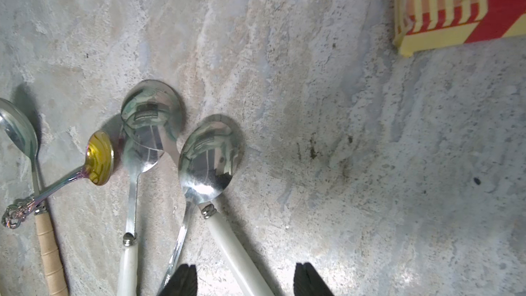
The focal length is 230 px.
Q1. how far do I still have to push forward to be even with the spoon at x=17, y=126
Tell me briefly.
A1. Along the tool axis, the spoon at x=17, y=126 sits beyond the tool tip by 11.4 centimeters.

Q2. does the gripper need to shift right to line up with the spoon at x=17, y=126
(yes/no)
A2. No

